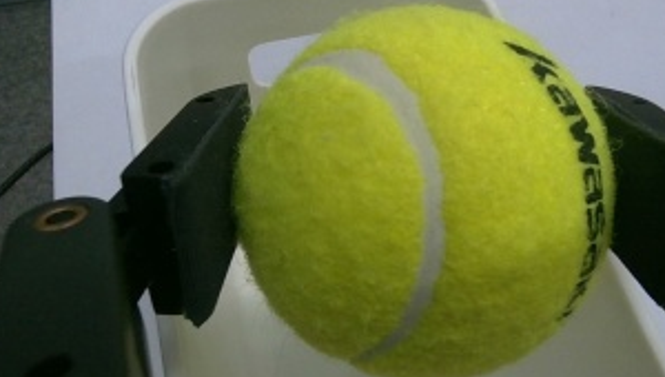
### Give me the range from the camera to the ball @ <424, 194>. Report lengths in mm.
70 mm

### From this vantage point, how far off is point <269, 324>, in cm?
18.7 cm

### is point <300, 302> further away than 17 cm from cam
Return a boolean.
false

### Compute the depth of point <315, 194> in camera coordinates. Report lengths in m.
0.077 m

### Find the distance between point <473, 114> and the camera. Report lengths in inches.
2.7 in

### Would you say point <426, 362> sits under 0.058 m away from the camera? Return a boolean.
false

